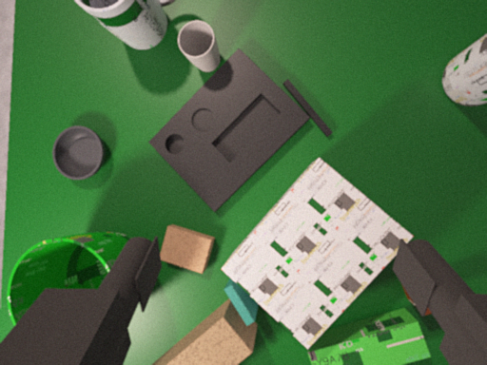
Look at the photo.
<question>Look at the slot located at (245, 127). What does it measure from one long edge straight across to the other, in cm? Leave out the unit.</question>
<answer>4.0</answer>
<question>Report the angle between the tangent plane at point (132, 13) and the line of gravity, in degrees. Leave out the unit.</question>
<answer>1</answer>
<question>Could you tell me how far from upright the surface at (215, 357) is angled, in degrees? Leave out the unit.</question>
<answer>90</answer>
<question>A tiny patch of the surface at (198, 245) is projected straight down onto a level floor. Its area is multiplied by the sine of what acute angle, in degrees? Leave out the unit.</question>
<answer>90</answer>
